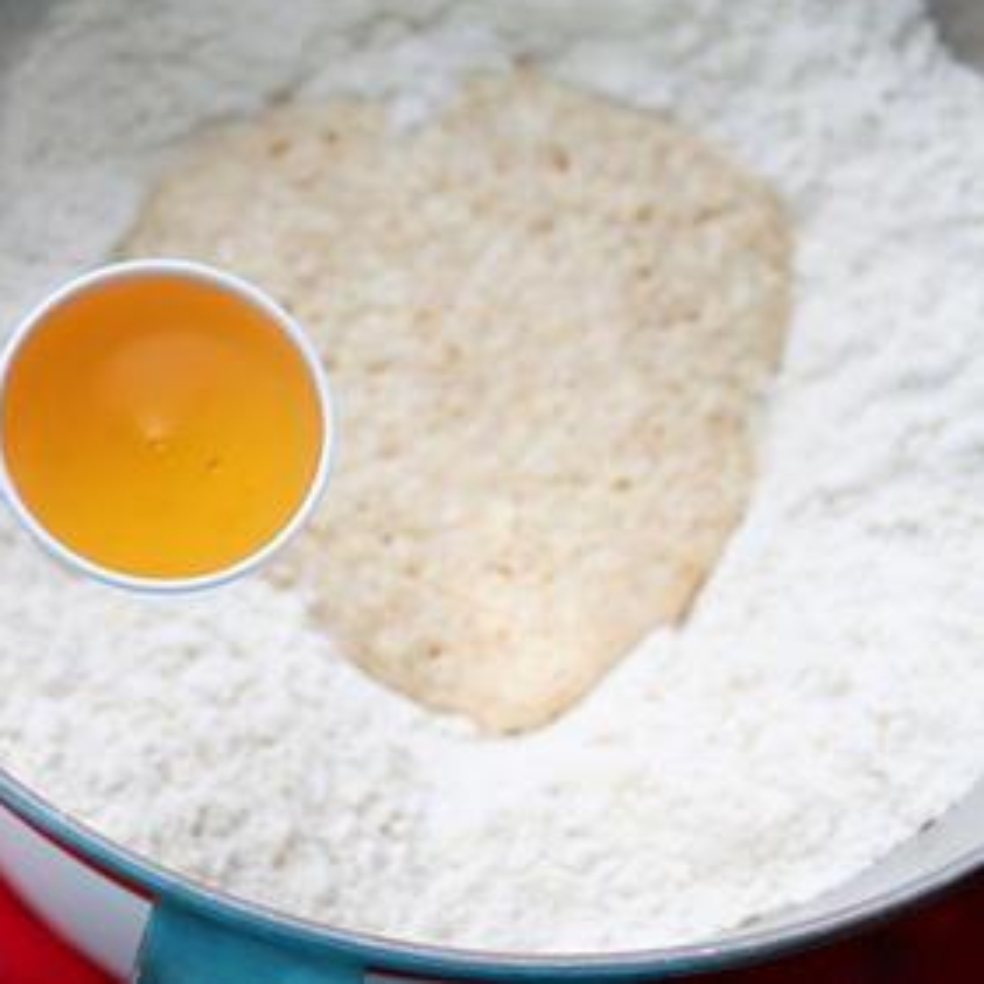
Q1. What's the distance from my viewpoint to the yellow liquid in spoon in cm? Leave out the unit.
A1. 36.1

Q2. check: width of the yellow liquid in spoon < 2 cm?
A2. no

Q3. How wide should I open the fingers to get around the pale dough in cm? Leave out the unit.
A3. 9.0

